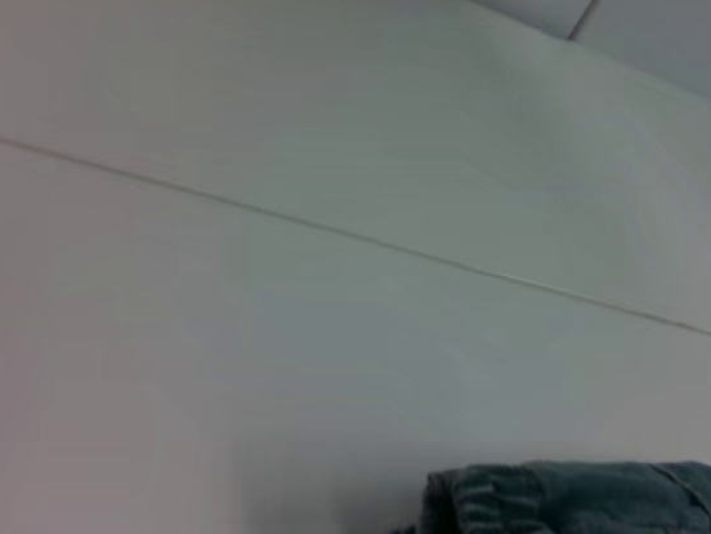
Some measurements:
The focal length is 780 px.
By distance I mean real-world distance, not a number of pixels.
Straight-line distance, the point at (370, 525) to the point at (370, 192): 22 centimeters.
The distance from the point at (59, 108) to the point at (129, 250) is 10 centimeters.
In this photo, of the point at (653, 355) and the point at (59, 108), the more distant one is the point at (653, 355).
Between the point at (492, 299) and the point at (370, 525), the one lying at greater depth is the point at (492, 299).
